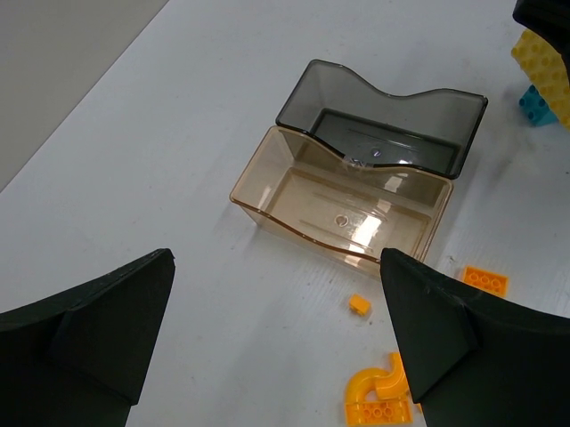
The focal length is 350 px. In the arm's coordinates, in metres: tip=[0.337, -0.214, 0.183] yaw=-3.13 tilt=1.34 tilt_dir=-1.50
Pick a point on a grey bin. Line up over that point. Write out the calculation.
Grey bin: pixel (383, 133)
Spot straight below the gripper: (329, 320)
Error right in the image ≈ 0.066 m
Error up in the image ≈ 0.181 m
Image right, in the arm's axes = (cos(yaw), sin(yaw)) = (cos(-3.13), sin(-3.13)) = (-1.000, -0.012)
Image up, in the arm's axes = (-sin(yaw), cos(yaw)) = (0.012, -1.000)
Move = error right × image right + error up × image up = 0.066 × (-1.000, -0.012) + 0.181 × (0.012, -1.000) = (-0.064, -0.182) m
Target = tip + move = (0.337, -0.214) + (-0.064, -0.182) = (0.273, -0.396) m
Length of the move = √((-0.064)² + (-0.182)²) = 0.193 m
Lined up already (within 0.02 m)? 0.193 ≥ 0.02, so no
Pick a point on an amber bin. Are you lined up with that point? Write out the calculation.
Amber bin: pixel (313, 191)
Spot straight below the gripper: (329, 320)
Error right in the image ≈ -0.009 m
Error up in the image ≈ 0.124 m
Image right, in the arm's axes = (cos(yaw), sin(yaw)) = (cos(-3.13), sin(-3.13)) = (-1.000, -0.012)
Image up, in the arm's axes = (-sin(yaw), cos(yaw)) = (0.012, -1.000)
Move = error right × image right + error up × image up = -0.009 × (-1.000, -0.012) + 0.124 × (0.012, -1.000) = (0.010, -0.124) m
Target = tip + move = (0.337, -0.214) + (0.010, -0.124) = (0.347, -0.338) m
Length of the move = √(0.010² + (-0.124)²) = 0.124 m
Lined up (within 0.02 m)? 0.124 ≥ 0.02, so no
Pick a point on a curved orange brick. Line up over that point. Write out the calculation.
Curved orange brick: pixel (381, 395)
Spot straight below the gripper: (329, 320)
Error right in the image ≈ 0.037 m
Error up in the image ≈ -0.058 m
Image right, in the arm's axes = (cos(yaw), sin(yaw)) = (cos(-3.13), sin(-3.13)) = (-1.000, -0.012)
Image up, in the arm's axes = (-sin(yaw), cos(yaw)) = (0.012, -1.000)
Move = error right × image right + error up × image up = 0.037 × (-1.000, -0.012) + (-0.058) × (0.012, -1.000) = (-0.038, 0.058) m
Target = tip + move = (0.337, -0.214) + (-0.038, 0.058) = (0.299, -0.156) m
Length of the move = √((-0.038)² + 0.058²) = 0.069 m
Lined up already (within 0.02 m)? 0.069 ≥ 0.02, so no
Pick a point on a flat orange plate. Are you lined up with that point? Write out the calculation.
Flat orange plate: pixel (485, 279)
Spot straight below the gripper: (329, 320)
Error right in the image ≈ 0.128 m
Error up in the image ≈ 0.026 m
Image right, in the arm's axes = (cos(yaw), sin(yaw)) = (cos(-3.13), sin(-3.13)) = (-1.000, -0.012)
Image up, in the arm's axes = (-sin(yaw), cos(yaw)) = (0.012, -1.000)
Move = error right × image right + error up × image up = 0.128 × (-1.000, -0.012) + 0.026 × (0.012, -1.000) = (-0.128, -0.028) m
Target = tip + move = (0.337, -0.214) + (-0.128, -0.028) = (0.209, -0.242) m
Length of the move = √((-0.128)² + (-0.028)²) = 0.131 m
Lined up (within 0.02 m)? 0.131 ≥ 0.02, so no
